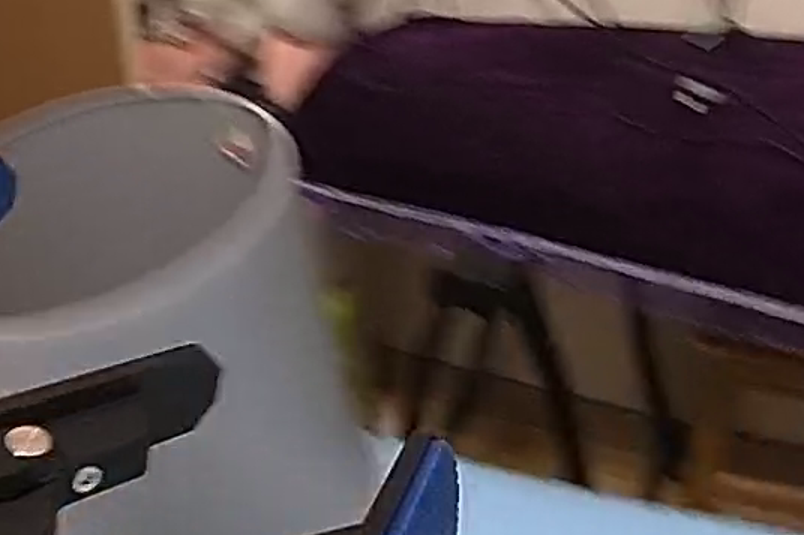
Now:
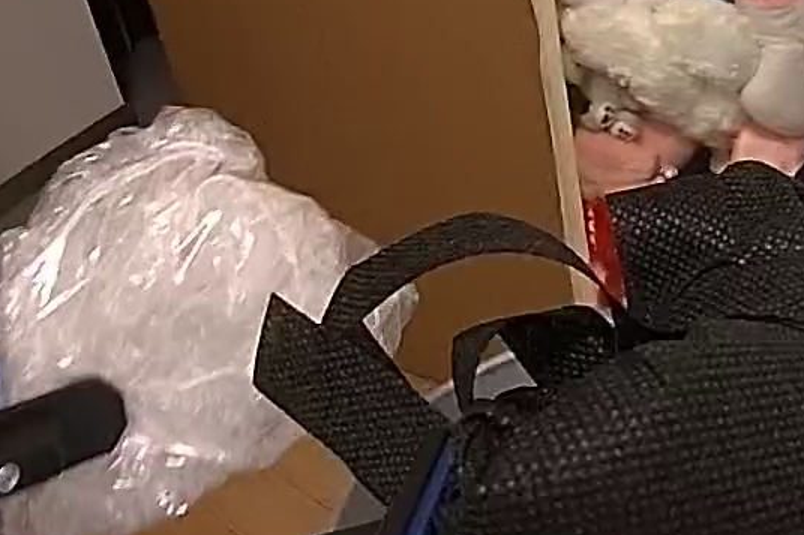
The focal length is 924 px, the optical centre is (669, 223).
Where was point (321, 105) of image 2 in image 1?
out of view
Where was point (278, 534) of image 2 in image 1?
out of view
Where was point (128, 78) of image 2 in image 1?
out of view
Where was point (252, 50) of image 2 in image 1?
out of view
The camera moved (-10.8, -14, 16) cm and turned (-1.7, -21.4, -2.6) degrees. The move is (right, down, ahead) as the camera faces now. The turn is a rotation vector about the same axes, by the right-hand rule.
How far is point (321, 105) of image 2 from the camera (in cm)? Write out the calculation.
In image 1: out of view, so can't triangulate
Estimated depth ≈ 120.1 cm
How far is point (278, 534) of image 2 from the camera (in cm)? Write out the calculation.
In image 1: out of view, so can't triangulate
Estimated depth ≈ 122.3 cm
